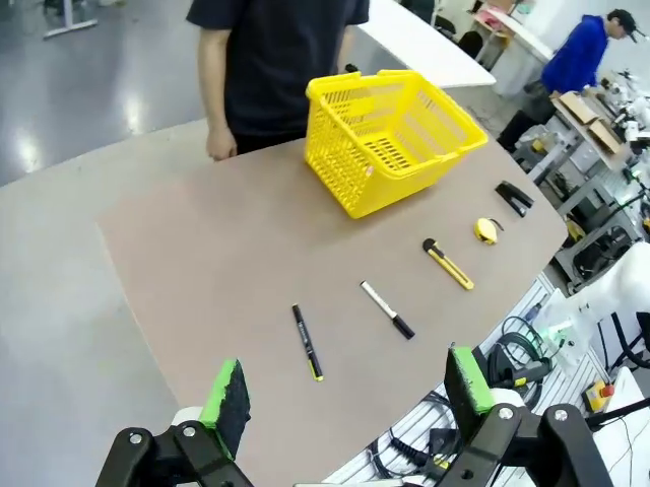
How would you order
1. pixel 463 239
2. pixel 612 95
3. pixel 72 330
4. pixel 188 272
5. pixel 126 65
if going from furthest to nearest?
pixel 612 95 → pixel 126 65 → pixel 72 330 → pixel 463 239 → pixel 188 272

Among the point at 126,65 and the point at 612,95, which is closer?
the point at 126,65

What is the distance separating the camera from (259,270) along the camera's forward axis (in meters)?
0.63

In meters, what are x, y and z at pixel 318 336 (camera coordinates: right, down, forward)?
(-0.008, 0.150, 0.599)

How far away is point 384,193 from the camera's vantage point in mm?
661

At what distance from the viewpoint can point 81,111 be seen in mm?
1798

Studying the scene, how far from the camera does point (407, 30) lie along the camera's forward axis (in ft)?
4.97

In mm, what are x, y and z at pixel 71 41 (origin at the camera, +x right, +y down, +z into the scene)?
(-2004, -1632, 2099)

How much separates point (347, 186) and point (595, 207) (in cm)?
299.3

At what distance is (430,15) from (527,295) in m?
3.28

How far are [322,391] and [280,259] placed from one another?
0.24 m

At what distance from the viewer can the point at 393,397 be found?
1.906 feet

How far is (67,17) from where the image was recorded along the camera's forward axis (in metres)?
2.08

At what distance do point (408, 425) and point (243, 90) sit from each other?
34.42 inches

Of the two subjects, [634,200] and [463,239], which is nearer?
[463,239]

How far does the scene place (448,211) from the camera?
33.79 inches

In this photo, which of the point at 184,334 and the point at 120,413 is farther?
the point at 120,413

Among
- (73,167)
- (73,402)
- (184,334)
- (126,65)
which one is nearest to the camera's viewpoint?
(184,334)

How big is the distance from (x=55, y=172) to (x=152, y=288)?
1546mm

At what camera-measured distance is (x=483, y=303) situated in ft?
2.45

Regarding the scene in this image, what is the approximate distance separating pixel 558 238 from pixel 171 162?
5.815ft

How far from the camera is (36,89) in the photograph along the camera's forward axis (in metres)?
1.77

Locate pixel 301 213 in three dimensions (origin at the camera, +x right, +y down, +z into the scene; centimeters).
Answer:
(-4.3, -6.3, 71.7)
